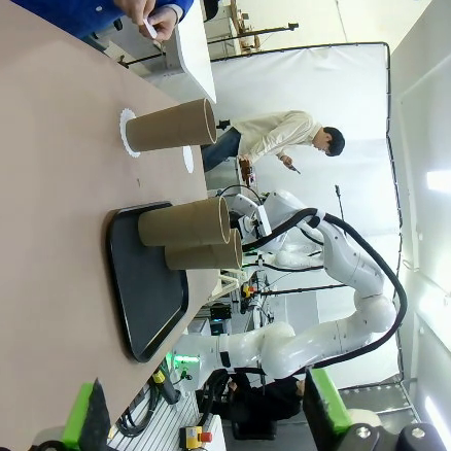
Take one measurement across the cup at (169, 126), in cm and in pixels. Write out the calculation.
Actual size ≈ 7.0 cm
Edge pixels: (168, 108), (172, 146)
Apparent size = √((172 − 168)² + (146 − 108)²) = 38 px
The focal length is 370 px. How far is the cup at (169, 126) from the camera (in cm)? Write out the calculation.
Depth = focal length × actual size ÷ apparent size = 370 × 7.0 ÷ 38 = 68.2 cm
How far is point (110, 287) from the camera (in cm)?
56.0
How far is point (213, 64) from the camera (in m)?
2.903
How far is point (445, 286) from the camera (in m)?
3.025
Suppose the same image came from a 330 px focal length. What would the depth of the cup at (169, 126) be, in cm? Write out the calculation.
Depth = focal length × actual size ÷ apparent size = 330 × 7.0 ÷ 38 = 60.8 cm
